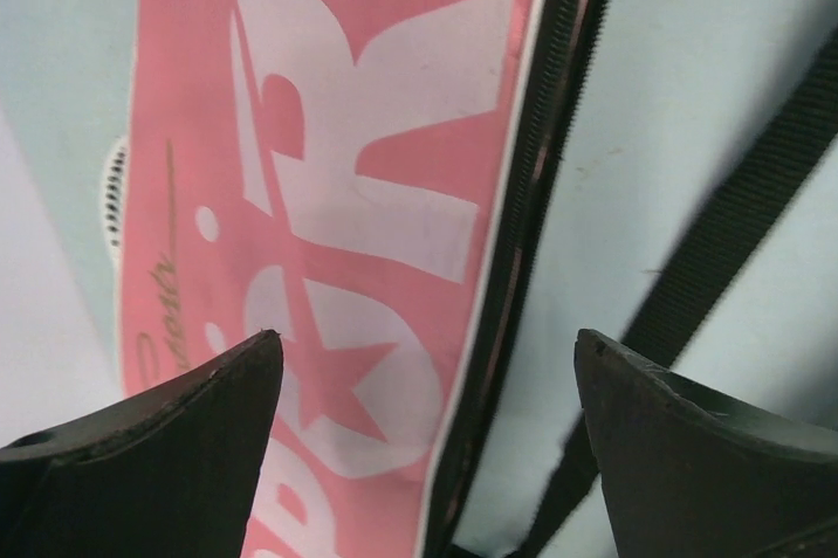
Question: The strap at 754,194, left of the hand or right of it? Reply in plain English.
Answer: Right, no doubt.

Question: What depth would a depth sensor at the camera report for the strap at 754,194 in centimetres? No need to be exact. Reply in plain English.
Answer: Estimated at 14 centimeters.

